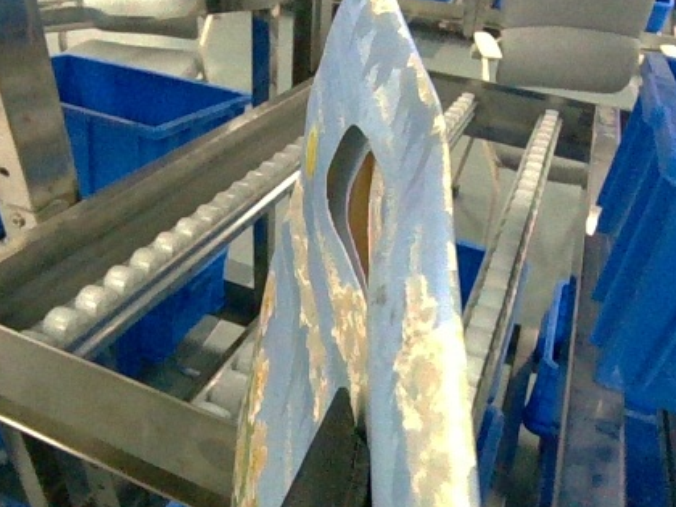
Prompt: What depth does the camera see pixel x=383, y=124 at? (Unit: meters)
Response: 0.095 metres.

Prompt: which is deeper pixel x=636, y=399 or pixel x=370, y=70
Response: Pixel x=636, y=399.

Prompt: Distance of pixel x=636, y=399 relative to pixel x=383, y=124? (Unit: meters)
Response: 0.437 metres.

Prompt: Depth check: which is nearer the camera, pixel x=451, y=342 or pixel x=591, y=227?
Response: Pixel x=451, y=342.

